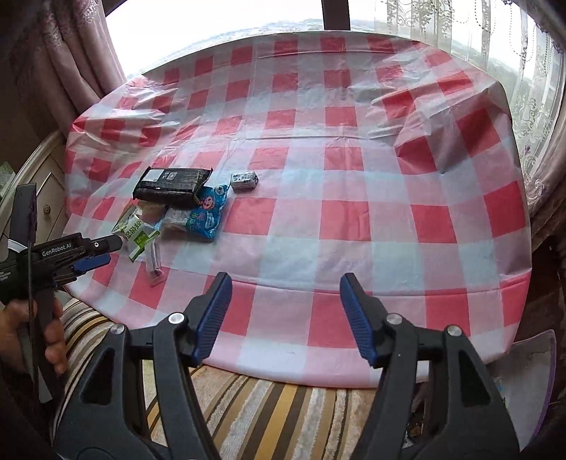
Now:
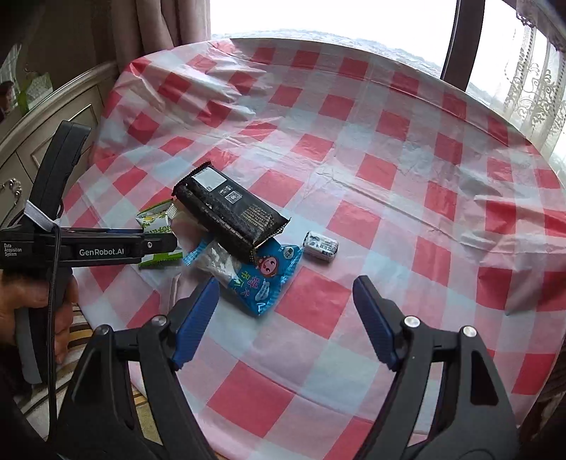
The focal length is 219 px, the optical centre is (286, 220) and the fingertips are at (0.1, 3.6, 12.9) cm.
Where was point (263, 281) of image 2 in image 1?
[207, 213]
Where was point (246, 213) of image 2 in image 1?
[182, 179]
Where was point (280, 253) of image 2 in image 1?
[213, 192]
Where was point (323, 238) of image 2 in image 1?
[243, 173]
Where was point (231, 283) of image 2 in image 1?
[187, 225]
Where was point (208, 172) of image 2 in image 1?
[152, 171]
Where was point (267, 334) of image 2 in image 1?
[221, 249]
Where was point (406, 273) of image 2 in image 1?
[320, 173]
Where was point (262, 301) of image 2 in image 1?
[211, 228]
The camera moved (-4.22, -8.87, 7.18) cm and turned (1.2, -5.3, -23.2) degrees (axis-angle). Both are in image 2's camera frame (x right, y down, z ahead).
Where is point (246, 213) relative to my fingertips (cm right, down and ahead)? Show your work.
In image 1: (182, 179)
Lens distortion: too large to triangulate
Depth by eye ≈ 20.7 cm
Right of the camera = (x - centre x) * depth / focal length = (246 - 286) * 20.7 / 219 = -3.8 cm
Down from the camera = (y - centre y) * depth / focal length = (213 - 220) * 20.7 / 219 = -0.7 cm
From the fingertips = (right, down, depth) - fingertips = (-3.8, -0.7, 20.7) - (0.1, 3.6, 12.9) = (-3.9, -4.3, 7.8) cm
Between the fingers? no
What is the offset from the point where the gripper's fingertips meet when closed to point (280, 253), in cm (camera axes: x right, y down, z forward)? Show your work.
In image 1: (213, 192)
Lens distortion: small
With the camera's turn undone = (213, 192) rotated by (-1.2, 5.3, 23.2) degrees = (250, 175)
Shift in y = 175 - 253 = -78 px
Pixels from centre = 175 - 220 = -45 px
Depth = (focal length * move down - pixels from centre * move ahead) / shift = (219 * (-8.87) - (-45) * 7.18) / (-78) = (-1942.53 - (-323.1)) / (-78) = -1619.43 / (-78) = 20.8 cm
Right of the camera = (x - centre x) * depth / focal length = (280 - 286) * 20.8 / 219 = -0.6 cm
Down from the camera = (y - centre y) * depth / focal length = (253 - 220) * 20.8 / 219 = 3.1 cm
From the fingertips = (right, down, depth) - fingertips = (-0.6, 3.1, 20.8) - (0.1, 3.6, 12.9) = (-0.7, -0.5, 7.9) cm
Between the fingers? no
